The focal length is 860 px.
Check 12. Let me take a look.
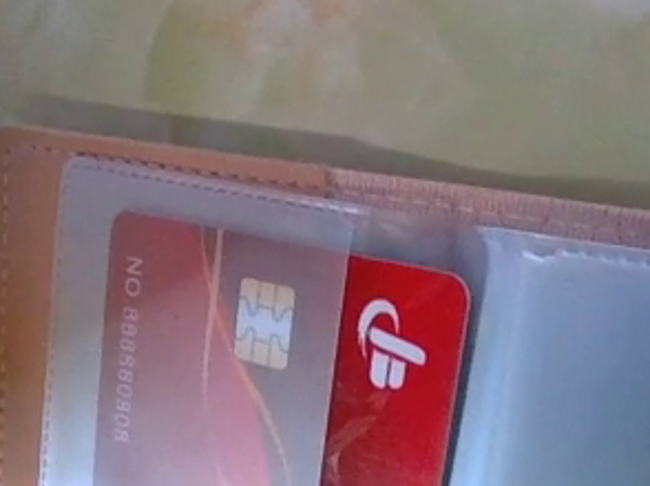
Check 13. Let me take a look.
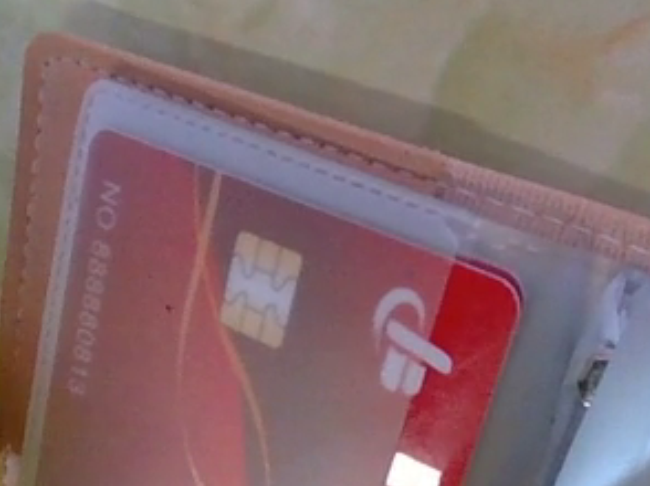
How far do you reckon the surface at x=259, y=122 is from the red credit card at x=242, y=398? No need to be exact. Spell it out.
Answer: Three centimetres.
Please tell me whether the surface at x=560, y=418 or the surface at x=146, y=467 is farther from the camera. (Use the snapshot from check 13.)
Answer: The surface at x=146, y=467.
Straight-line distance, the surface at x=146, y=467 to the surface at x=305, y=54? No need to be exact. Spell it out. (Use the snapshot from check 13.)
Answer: Five centimetres.
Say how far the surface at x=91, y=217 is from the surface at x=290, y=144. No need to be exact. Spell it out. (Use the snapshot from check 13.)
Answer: Three centimetres.
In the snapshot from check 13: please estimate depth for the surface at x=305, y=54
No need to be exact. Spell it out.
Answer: Ten centimetres.
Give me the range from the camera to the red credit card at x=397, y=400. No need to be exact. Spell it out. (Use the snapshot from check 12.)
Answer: Eleven centimetres.
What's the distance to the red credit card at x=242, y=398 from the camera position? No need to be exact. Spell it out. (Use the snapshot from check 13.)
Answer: Ten centimetres.
